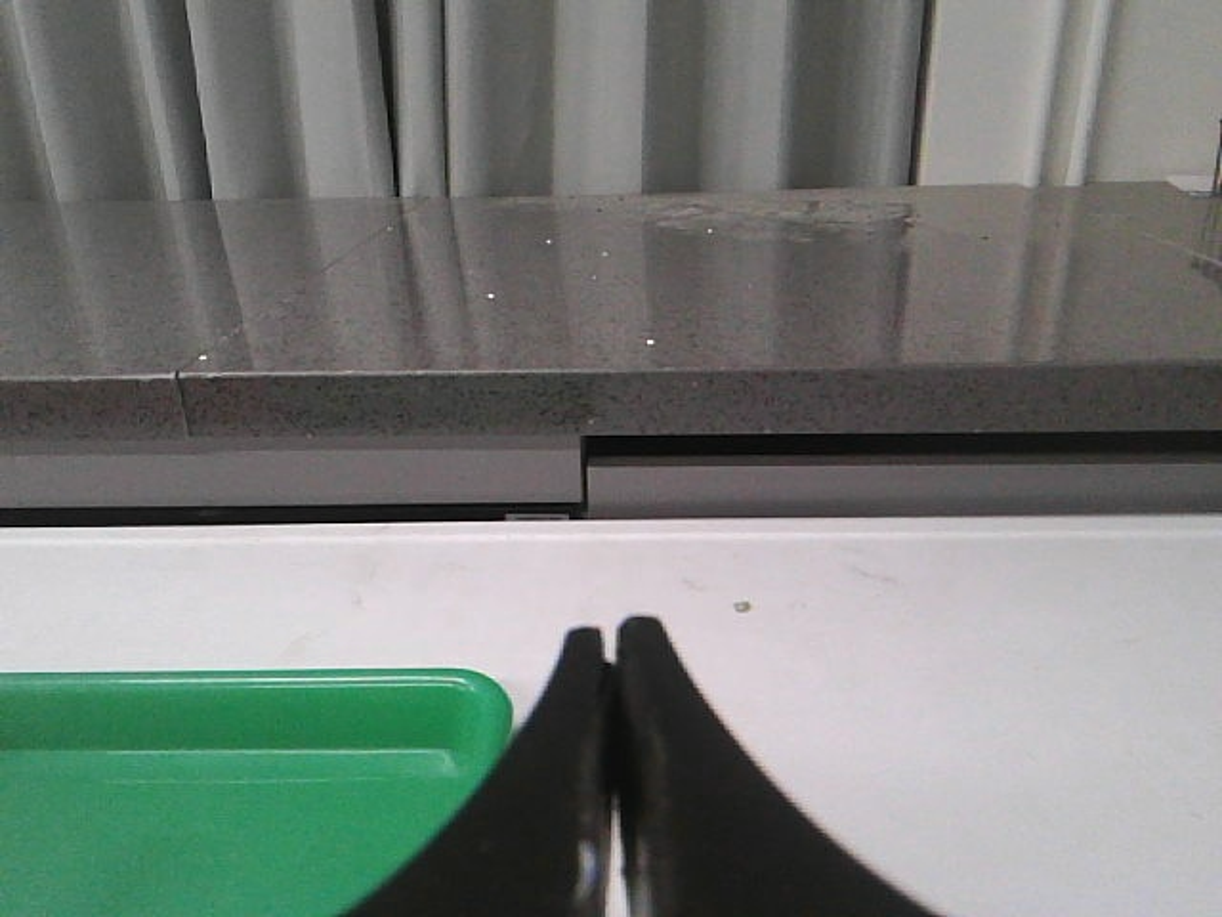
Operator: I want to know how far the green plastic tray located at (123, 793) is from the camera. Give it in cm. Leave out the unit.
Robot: 37.3
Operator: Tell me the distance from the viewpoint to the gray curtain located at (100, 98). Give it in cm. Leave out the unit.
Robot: 108.9
